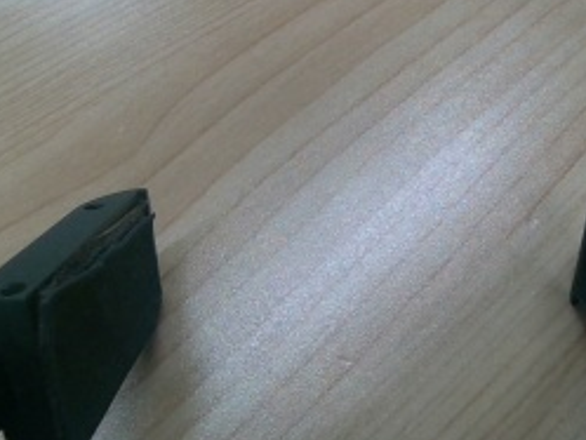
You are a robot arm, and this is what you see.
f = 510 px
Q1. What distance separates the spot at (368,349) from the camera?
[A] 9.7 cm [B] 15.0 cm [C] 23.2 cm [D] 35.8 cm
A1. [A] 9.7 cm

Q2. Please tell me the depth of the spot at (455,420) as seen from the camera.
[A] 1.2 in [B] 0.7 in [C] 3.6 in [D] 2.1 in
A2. [C] 3.6 in

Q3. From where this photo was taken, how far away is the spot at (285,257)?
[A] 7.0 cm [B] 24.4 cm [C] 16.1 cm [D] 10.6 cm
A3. [D] 10.6 cm

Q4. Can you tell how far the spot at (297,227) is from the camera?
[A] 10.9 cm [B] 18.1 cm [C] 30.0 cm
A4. [A] 10.9 cm

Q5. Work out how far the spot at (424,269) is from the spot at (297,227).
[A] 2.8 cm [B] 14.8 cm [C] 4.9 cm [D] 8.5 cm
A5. [A] 2.8 cm

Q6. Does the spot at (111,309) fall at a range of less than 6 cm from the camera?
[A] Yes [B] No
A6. [B] No

